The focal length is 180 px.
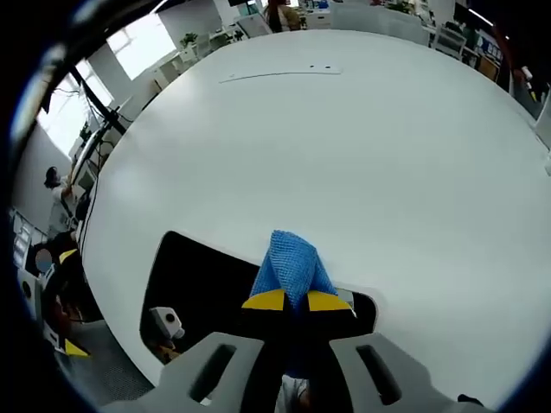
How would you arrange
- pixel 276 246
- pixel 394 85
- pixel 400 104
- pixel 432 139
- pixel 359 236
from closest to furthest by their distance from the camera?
pixel 276 246
pixel 359 236
pixel 432 139
pixel 400 104
pixel 394 85

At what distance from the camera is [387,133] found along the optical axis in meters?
0.180

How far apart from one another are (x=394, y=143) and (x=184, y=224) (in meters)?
0.263

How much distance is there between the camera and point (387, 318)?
0.337ft

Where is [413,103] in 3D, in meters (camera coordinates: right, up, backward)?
(0.221, 0.172, -0.196)

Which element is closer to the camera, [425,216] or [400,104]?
[425,216]

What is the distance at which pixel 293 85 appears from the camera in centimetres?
27.6

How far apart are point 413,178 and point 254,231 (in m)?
0.171

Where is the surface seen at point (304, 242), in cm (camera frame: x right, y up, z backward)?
(1.9, -2.3, -11.3)

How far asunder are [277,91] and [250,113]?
0.245 feet

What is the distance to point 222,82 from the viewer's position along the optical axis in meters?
0.377

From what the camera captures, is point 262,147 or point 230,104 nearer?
point 262,147

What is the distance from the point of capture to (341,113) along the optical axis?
21.2 centimetres

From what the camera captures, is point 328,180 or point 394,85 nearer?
point 328,180

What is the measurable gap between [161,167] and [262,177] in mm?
201

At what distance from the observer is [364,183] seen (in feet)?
0.524

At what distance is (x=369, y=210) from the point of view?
0.147 meters

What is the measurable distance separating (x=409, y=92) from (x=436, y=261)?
0.290 metres

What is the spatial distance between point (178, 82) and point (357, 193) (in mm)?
835

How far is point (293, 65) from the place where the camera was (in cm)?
33.0

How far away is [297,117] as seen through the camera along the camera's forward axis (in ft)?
0.743

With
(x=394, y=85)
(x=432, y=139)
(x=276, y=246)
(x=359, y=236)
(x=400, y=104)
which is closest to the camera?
(x=276, y=246)

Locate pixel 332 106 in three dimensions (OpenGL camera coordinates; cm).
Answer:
(8.0, 14.4, -22.3)
